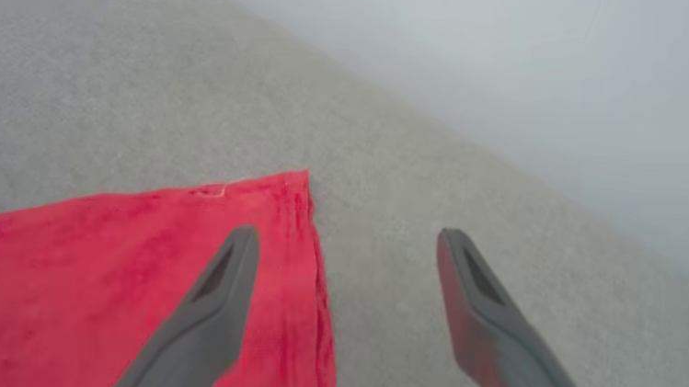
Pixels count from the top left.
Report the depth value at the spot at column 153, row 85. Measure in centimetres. It's about 34.8 centimetres away.
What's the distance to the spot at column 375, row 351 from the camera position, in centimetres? The camera is 26.7 centimetres from the spot at column 375, row 351.
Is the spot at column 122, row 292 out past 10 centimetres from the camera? yes
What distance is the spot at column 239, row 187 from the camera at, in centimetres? It's 30.9 centimetres away.
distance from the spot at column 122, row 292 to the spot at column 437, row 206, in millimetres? They're about 211 millimetres apart.
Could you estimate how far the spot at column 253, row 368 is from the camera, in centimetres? 25.2 centimetres or so.
